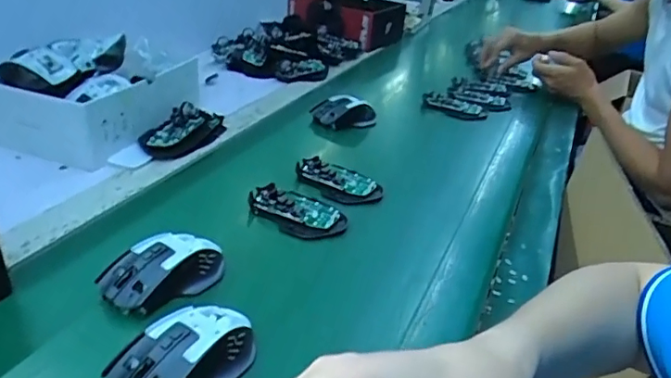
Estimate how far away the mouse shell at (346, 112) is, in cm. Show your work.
Edge pixels: (310, 114), (374, 109)
Physical size ≈ 10.6 cm
Size in the image = sqrt((374 - 310)^2 + (114 - 109)^2) = 64 px
Focal length ≈ 530 px
Distance = focal length * physical size / size in the image = 530 * 10.6 / 64 = 87.8 cm
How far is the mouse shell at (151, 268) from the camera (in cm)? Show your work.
Edge pixels: (100, 296), (221, 247)
Physical size ≈ 11.9 cm
Size in the image = sqrt((221 - 100)^2 + (296 - 247)^2) = 131 px
Distance = focal length * physical size / size in the image = 530 * 11.9 / 131 = 48.1 cm
